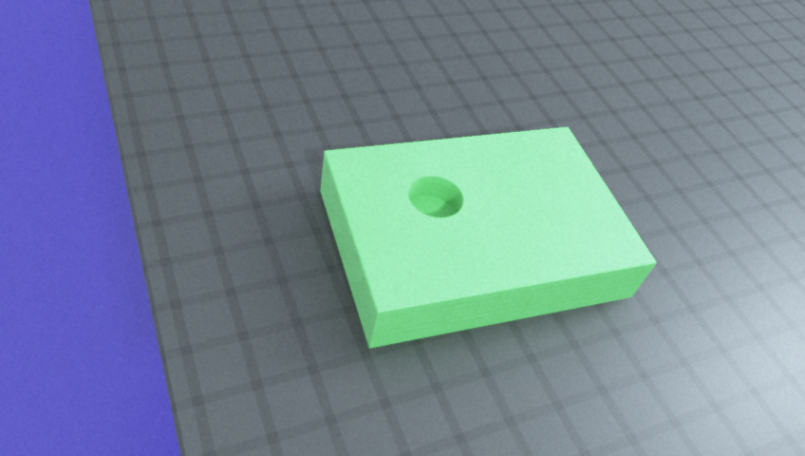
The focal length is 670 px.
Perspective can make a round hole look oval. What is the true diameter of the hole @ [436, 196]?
2.9 centimeters
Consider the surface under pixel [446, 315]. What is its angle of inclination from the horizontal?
90°
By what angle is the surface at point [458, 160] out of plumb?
90°
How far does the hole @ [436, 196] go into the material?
1.6 centimeters
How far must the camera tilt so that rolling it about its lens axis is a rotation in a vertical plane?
49°
